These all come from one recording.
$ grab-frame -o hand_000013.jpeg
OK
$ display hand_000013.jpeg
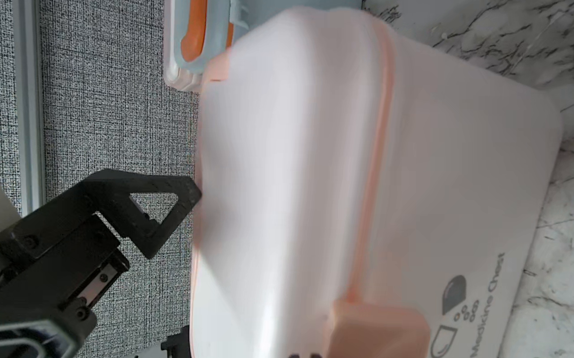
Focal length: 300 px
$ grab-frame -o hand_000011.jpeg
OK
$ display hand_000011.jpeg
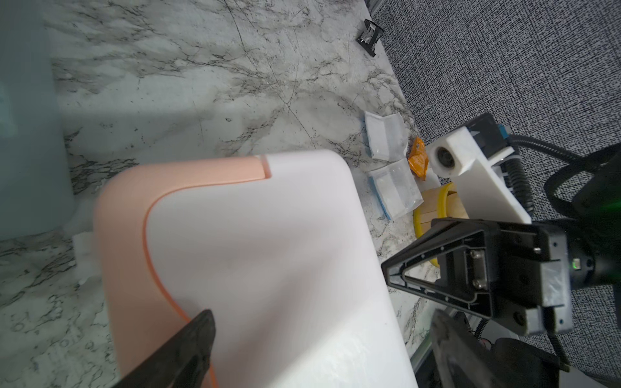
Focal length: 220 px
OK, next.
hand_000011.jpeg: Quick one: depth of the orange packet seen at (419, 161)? 48.5 centimetres
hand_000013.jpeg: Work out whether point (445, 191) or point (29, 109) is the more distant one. point (29, 109)
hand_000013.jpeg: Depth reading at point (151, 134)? 75.8 centimetres
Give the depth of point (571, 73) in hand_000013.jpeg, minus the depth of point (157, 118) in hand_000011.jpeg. -9.2 centimetres
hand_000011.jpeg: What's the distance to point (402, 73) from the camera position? 61.7 centimetres
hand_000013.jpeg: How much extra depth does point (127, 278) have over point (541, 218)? 59.4 centimetres
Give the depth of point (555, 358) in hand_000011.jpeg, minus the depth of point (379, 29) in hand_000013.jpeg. 18.8 centimetres
